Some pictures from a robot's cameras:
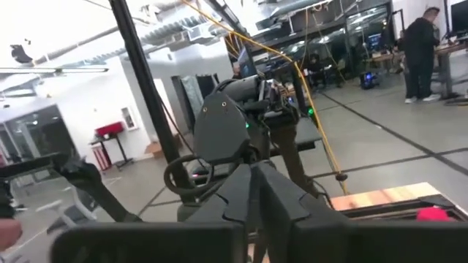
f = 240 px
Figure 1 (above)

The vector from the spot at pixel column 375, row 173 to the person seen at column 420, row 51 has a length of 9.0 feet.
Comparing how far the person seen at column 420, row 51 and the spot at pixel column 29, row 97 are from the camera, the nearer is the person seen at column 420, row 51.
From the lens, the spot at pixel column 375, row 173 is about 8.4 feet away.
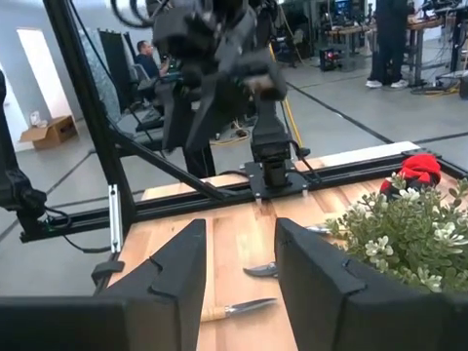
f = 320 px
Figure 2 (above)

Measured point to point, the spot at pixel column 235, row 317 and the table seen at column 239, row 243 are 0.6 feet apart.
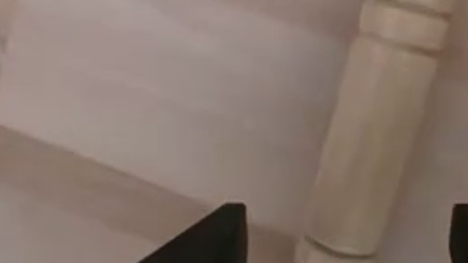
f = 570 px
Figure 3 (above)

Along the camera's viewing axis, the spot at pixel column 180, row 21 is 0.4 feet out.
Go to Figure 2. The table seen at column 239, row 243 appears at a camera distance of 2.0 feet.
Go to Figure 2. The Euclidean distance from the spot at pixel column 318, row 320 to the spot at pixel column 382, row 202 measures 0.8 feet.
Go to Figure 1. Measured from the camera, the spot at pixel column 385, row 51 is 17.7 feet away.
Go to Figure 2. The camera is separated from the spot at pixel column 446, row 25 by 14.3 feet.
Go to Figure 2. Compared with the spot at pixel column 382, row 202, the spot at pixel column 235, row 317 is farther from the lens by 0.5 feet.
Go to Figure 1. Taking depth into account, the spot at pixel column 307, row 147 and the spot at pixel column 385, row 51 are 18.5 feet apart.
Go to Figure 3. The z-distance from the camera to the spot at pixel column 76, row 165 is 0.5 feet.
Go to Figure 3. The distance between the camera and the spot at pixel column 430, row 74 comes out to 0.3 feet.
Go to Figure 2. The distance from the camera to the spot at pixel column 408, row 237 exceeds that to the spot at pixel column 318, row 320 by 0.6 feet.
